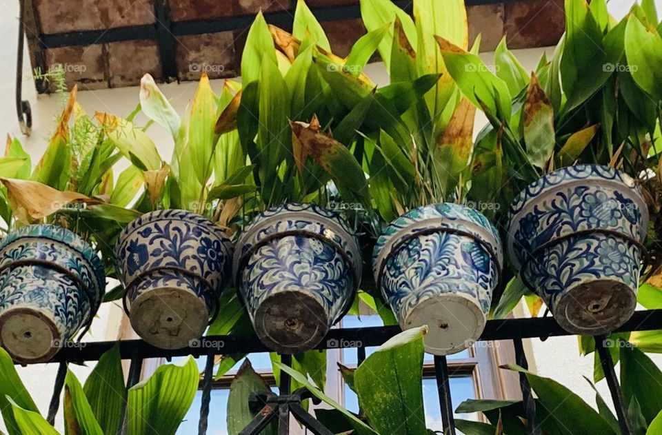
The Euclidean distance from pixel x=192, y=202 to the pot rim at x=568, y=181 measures 2 feet.
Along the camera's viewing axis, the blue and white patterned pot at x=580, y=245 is 6 feet out.
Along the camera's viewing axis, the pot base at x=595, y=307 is 6 feet out.
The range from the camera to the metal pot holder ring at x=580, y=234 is 6 feet.
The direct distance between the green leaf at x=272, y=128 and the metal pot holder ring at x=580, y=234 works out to 2 feet.
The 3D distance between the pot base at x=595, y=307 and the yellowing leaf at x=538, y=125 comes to 1 foot.
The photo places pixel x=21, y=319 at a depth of 6 feet.
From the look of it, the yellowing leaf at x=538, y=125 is 6 feet from the camera.
